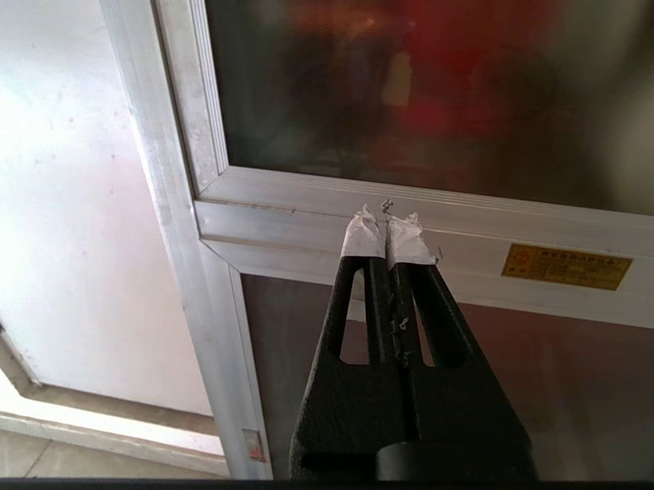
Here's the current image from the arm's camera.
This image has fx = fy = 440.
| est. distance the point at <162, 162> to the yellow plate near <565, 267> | 34.3 cm |
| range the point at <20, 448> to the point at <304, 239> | 135.8 cm |
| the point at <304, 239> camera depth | 38.0 cm |
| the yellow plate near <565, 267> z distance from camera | 35.4 cm |
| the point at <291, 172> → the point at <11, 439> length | 141.9 cm |
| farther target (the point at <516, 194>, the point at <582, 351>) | The point at <582, 351> |
